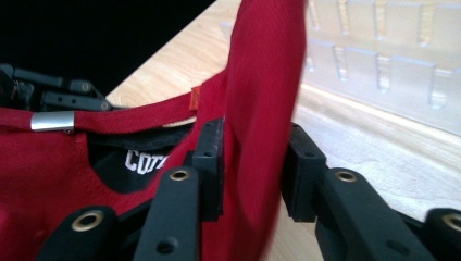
> More than 0.03 m wide: is that true of the silver clasp near (x=52, y=121)? Answer yes or no.
no
